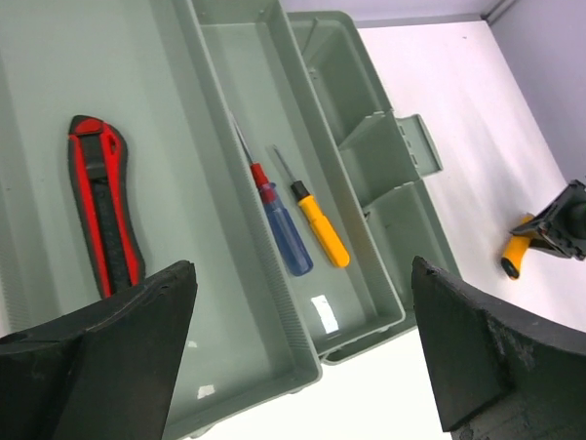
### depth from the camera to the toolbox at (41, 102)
Estimated at 28.7 cm.

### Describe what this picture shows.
A grey-green toolbox lies open on a white surface with a red and black utility knife and two small screwdrivers inside, while another gripper holds an orange-yellow item on the right.

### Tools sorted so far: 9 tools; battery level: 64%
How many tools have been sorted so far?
9 tools

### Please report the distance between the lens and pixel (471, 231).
I'd say 62.9 cm.

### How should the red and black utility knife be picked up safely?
By its handle, with the blade retracted

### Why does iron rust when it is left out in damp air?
Iron reacts with oxygen and water to form rust.

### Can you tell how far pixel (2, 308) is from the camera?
About 21.7 cm from the camera.

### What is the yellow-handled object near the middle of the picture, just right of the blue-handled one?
A small screwdriver

